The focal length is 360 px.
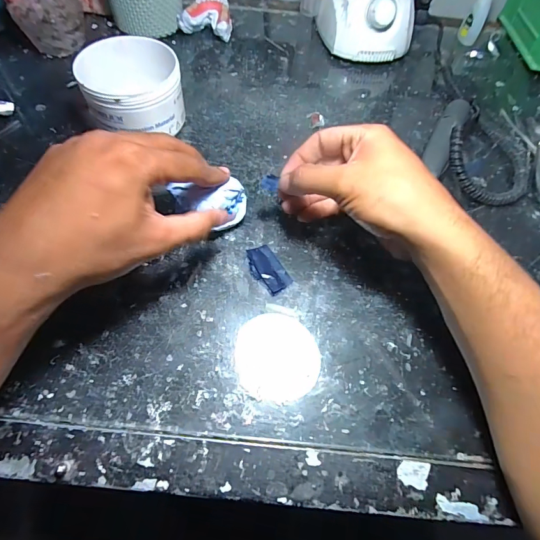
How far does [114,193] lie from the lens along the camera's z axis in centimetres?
19.3

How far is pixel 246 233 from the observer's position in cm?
31.3

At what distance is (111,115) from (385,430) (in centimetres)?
34.2

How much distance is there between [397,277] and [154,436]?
220 millimetres

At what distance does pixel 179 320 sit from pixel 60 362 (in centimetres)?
8.4

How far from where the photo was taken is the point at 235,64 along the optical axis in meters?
0.443

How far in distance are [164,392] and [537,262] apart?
0.335 m

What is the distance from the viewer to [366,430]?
24.0 cm

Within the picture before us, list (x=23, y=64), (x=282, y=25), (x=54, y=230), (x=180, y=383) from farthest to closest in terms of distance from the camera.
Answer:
(x=282, y=25)
(x=23, y=64)
(x=180, y=383)
(x=54, y=230)

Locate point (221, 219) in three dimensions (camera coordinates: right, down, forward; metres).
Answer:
(-0.036, -0.037, 0.262)

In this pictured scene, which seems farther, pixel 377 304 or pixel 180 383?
pixel 377 304

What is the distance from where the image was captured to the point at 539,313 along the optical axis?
0.638 feet

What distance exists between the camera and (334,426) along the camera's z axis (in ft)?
0.788

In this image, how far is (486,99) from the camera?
433 millimetres

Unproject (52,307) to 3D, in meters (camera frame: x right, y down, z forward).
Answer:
(-0.124, 0.022, 0.202)

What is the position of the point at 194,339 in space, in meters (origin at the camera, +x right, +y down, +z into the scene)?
(-0.056, 0.051, 0.264)

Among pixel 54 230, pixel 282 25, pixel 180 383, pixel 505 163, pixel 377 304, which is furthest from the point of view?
pixel 282 25

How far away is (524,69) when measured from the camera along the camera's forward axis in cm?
47.4

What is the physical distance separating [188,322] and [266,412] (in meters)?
0.087

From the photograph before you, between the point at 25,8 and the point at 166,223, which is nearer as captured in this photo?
the point at 166,223

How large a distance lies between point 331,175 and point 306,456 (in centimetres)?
18.8

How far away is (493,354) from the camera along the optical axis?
207 millimetres
